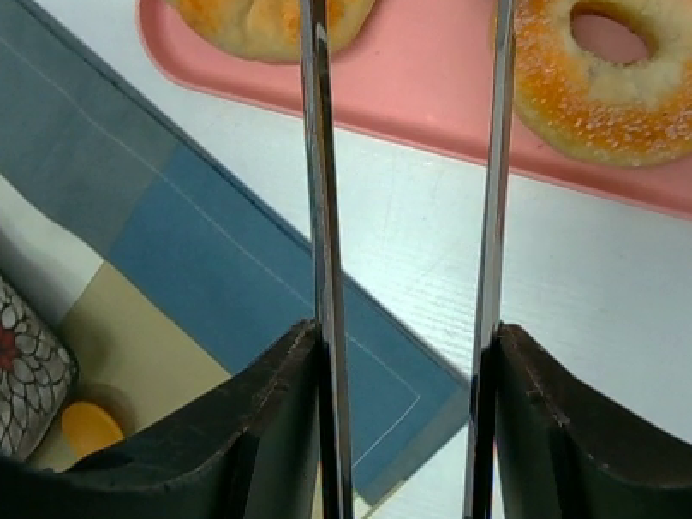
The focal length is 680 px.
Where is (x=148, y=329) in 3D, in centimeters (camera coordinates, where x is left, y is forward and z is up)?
(10.1, 35.7, -3.6)

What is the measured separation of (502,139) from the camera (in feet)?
0.89

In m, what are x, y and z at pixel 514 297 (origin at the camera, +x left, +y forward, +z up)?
(-0.075, 0.297, -0.017)

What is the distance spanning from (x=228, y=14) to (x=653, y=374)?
0.765ft

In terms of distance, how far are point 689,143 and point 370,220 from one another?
138 mm

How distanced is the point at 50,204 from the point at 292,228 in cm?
13.0

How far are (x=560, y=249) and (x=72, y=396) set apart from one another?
0.878 feet

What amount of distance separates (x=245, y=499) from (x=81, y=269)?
313 millimetres

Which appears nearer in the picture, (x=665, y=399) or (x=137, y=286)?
(x=665, y=399)

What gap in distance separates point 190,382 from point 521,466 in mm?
283

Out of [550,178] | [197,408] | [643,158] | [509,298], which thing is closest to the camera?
[197,408]

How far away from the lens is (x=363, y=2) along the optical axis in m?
0.27

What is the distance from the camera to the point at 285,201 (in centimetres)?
32.1

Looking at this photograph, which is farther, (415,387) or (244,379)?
(415,387)

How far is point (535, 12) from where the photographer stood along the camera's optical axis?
9.29 inches

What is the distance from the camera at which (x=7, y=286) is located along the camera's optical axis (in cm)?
35.5

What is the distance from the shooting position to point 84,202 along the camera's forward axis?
0.35 meters

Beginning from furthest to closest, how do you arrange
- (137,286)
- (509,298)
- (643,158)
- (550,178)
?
(137,286)
(509,298)
(550,178)
(643,158)

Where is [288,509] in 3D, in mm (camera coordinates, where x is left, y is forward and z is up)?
(8, 98, -36)

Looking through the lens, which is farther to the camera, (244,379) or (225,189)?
(225,189)

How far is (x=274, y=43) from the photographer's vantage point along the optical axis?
0.896ft

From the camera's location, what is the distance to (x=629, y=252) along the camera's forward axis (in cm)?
27.9

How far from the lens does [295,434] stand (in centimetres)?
10.4
